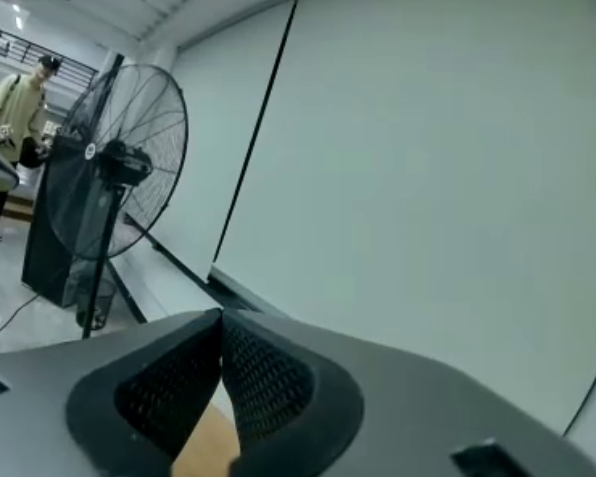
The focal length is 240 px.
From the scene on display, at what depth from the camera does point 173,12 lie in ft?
5.732

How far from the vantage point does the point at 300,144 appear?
1.158 meters

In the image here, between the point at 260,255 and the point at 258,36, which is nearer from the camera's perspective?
the point at 260,255

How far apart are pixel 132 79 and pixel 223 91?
1.023m

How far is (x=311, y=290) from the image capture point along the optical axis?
1.064 meters

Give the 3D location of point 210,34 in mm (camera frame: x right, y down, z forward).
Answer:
(-741, -1970, 1755)

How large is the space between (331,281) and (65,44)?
28.965 feet

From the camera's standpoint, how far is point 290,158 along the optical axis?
117.9 cm

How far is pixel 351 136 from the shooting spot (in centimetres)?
102.5

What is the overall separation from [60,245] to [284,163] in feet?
4.725

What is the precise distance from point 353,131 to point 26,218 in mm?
3345

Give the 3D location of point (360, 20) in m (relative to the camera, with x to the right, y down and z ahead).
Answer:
(0.403, -1.098, 1.009)

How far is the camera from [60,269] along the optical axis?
106.8 centimetres

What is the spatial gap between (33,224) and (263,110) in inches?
65.62

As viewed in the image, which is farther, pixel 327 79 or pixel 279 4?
pixel 279 4

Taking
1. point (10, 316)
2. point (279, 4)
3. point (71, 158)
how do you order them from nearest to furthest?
point (71, 158) < point (10, 316) < point (279, 4)

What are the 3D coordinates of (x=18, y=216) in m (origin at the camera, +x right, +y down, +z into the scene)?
(-3.056, -0.094, 1.600)

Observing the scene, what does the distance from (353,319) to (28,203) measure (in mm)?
3605

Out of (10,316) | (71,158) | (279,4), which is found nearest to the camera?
(71,158)

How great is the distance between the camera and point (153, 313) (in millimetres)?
1357

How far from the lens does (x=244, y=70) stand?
4.684ft

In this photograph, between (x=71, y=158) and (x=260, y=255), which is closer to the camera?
(x=71, y=158)

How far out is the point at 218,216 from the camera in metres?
1.404
